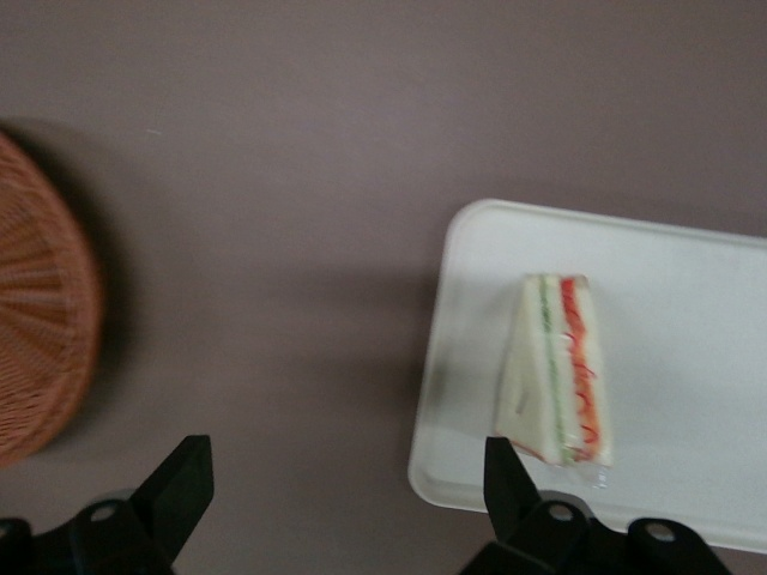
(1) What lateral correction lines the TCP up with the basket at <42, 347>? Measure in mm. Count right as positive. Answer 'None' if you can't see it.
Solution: -276
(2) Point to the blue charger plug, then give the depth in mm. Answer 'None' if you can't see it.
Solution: None
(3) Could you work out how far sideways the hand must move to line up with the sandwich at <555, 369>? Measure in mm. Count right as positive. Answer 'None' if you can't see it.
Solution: +130
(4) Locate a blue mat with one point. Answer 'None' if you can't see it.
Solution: None
